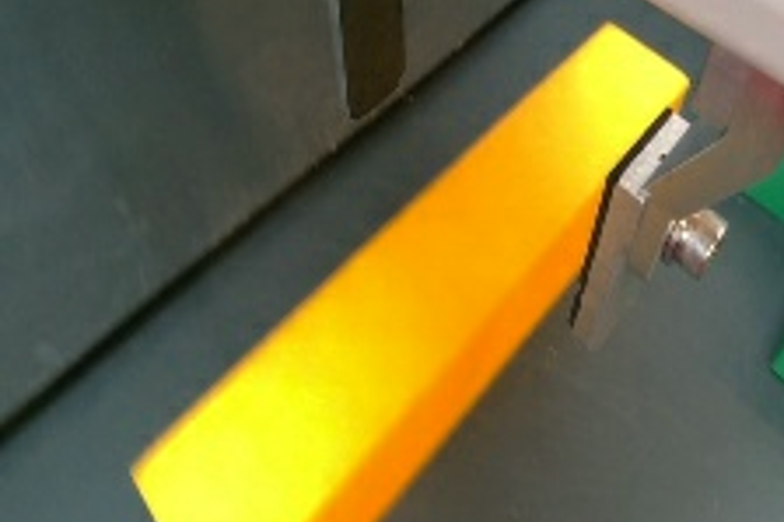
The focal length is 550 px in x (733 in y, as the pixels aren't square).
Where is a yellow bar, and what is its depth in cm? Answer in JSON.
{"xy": [292, 460], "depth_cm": 13.0}
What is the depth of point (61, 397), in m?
0.175
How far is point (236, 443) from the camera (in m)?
0.131
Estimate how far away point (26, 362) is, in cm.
16.4
